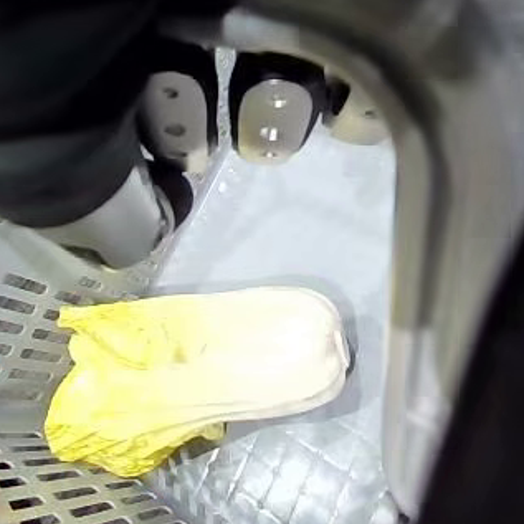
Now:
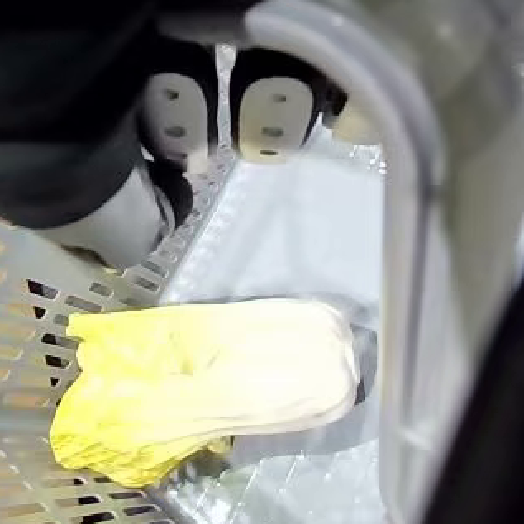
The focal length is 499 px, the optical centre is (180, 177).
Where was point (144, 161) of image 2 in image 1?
on the gripper
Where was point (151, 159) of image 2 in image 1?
on the gripper
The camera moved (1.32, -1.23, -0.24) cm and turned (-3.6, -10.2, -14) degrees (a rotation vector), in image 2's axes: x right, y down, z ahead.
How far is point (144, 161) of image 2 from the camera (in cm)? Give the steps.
Match in image 1: it moves with the camera, so can't triangulate
Depth by eye ≈ 9.6 cm
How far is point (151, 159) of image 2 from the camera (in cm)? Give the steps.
Match in image 1: it moves with the camera, so can't triangulate
Depth by eye ≈ 10.2 cm
